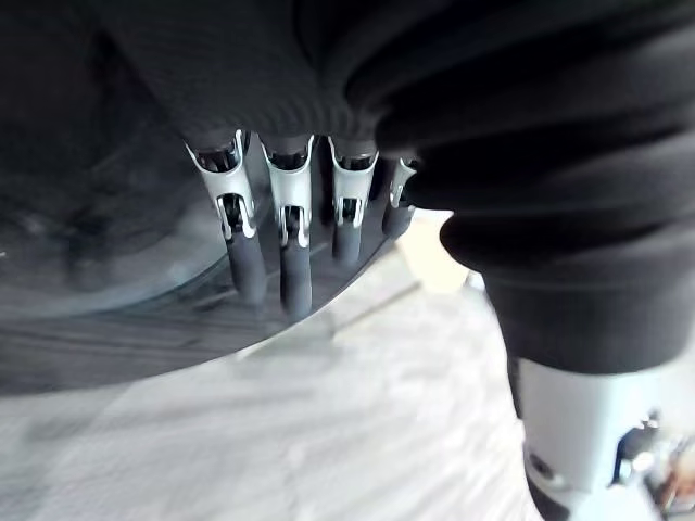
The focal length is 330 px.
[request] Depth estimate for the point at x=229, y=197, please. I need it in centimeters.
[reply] 12.3 cm
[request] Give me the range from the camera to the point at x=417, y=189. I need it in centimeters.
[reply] 8.2 cm
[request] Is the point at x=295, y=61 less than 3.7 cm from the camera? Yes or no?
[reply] No
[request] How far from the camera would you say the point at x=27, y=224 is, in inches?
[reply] 6.2 in
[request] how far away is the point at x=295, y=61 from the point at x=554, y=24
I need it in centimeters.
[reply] 4.4 cm
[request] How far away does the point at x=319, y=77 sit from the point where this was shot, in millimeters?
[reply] 65 mm
